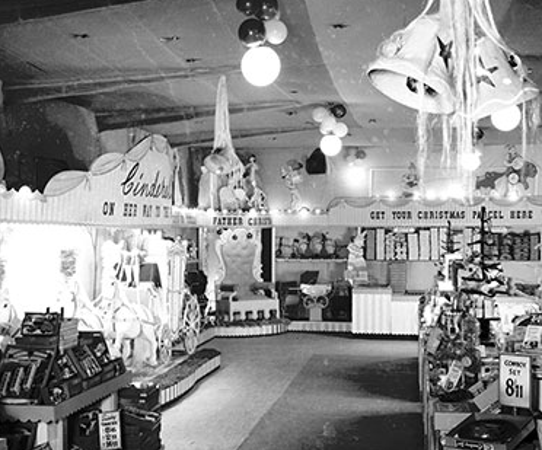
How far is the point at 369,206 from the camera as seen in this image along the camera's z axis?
1621cm

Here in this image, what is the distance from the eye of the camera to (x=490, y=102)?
311 centimetres

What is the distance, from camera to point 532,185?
15469mm

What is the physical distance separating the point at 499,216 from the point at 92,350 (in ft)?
37.5

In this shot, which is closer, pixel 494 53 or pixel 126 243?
pixel 494 53

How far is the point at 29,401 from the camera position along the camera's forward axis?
4.69 m

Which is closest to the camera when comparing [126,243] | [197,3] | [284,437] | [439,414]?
[439,414]

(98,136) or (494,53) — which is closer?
(494,53)

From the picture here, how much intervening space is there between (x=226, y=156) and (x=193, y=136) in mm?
4619

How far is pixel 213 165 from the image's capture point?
9580 mm

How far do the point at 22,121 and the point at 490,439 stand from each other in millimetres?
6590

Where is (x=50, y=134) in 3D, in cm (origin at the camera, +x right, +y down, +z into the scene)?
(-246, -100, 950)

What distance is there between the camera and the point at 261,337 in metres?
15.8

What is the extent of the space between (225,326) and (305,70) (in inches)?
306

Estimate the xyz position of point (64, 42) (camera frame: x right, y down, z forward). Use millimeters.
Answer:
(-1723, -1519, 7156)

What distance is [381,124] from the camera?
13276 millimetres

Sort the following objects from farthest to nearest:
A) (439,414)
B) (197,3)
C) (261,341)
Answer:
1. (261,341)
2. (197,3)
3. (439,414)

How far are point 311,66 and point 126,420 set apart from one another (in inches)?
167

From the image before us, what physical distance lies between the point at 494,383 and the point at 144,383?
4460mm

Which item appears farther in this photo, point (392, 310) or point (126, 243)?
point (392, 310)

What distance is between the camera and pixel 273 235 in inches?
682

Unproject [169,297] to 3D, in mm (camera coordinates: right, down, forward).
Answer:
(-1332, 961, 11178)

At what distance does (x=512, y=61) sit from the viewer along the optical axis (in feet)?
9.73
